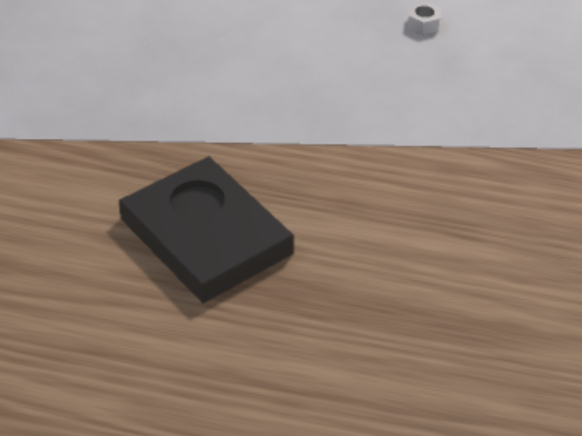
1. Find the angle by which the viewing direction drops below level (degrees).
45
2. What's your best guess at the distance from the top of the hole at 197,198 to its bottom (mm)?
4
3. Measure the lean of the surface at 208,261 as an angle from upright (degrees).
90
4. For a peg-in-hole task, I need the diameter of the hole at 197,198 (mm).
24
